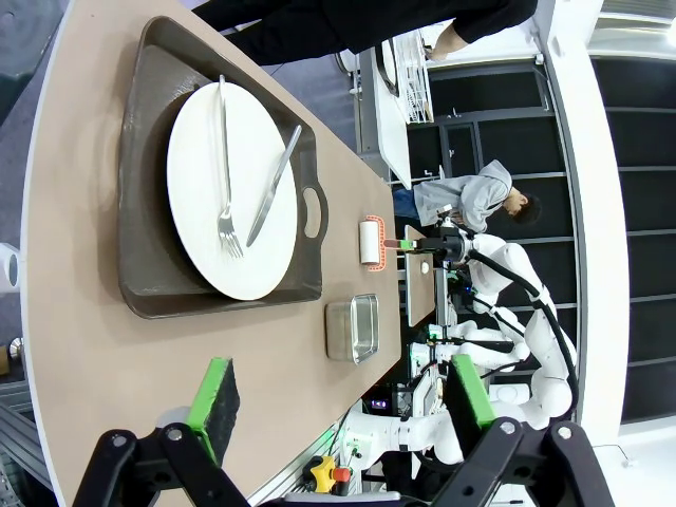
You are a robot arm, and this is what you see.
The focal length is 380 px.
closer one (the surface at <614, 223>, the surface at <496, 226>):
the surface at <614, 223>
distance camera to the surface at <368, 35>:
0.9 metres
the surface at <562, 183> to the surface at <368, 35> dist:
3.6 metres
spatial distance the surface at <614, 223> to the surface at <475, 93>:
2.2 metres
depth reading for the surface at <138, 363>:
0.3 metres
